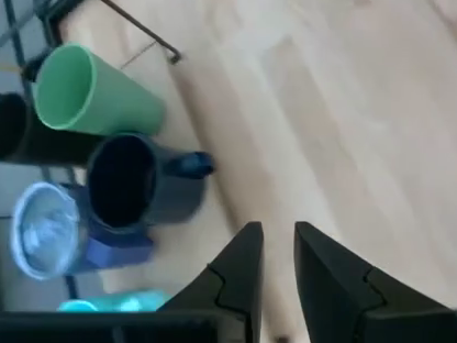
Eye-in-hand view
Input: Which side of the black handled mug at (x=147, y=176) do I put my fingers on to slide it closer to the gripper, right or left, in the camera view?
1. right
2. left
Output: 2
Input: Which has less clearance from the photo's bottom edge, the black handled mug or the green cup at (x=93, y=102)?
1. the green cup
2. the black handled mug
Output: 2
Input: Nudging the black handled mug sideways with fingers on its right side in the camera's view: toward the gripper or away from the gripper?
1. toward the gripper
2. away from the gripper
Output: 2
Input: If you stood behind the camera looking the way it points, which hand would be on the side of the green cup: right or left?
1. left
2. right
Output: 1
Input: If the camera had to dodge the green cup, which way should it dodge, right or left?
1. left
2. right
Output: 2
